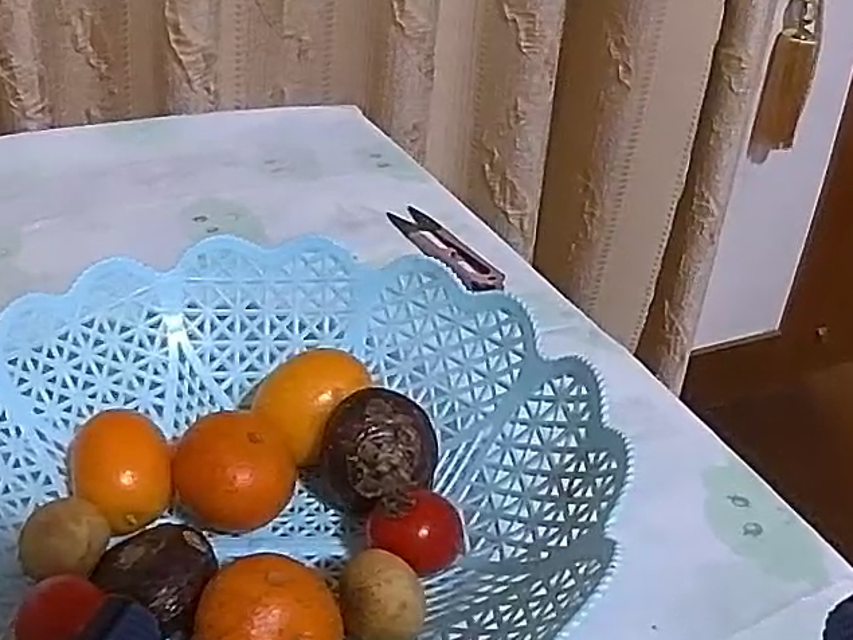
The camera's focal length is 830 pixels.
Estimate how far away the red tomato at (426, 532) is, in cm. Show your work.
Real span: about 2.4 cm
Edge pixels: (388, 511), (459, 550)
Apparent span = sqrt((459 - 388)^2 + (550 - 511)^2) = 81 px
Distance from the camera = focal length * real span / apparent span = 830 * 2.4 / 81 = 24.6 cm
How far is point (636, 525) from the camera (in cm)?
28.1
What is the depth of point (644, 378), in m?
0.356
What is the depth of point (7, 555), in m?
0.212
